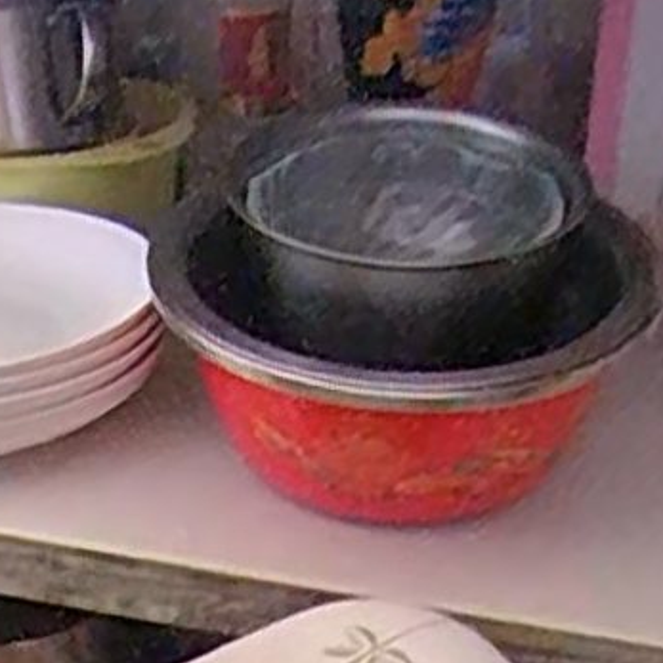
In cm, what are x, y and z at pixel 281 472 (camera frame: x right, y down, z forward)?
(-1.9, 5.3, 48.8)

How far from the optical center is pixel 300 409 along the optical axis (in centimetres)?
46.3

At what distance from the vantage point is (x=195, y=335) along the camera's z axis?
0.459 m

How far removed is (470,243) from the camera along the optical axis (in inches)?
20.36

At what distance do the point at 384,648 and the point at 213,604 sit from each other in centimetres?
12.6

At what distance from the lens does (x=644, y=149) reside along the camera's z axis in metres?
0.731

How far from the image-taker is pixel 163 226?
50.1 cm

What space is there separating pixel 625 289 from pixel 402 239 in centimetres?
9.2

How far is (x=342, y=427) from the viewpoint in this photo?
461 millimetres

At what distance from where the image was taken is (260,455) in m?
0.488

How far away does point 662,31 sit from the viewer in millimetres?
721

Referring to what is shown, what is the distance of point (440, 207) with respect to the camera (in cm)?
53.4

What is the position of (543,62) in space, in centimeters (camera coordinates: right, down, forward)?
(12.0, -15.2, 75.5)

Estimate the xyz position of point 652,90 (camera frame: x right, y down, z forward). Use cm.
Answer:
(17.5, -13.1, 73.2)

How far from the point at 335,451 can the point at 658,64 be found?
36.9 cm
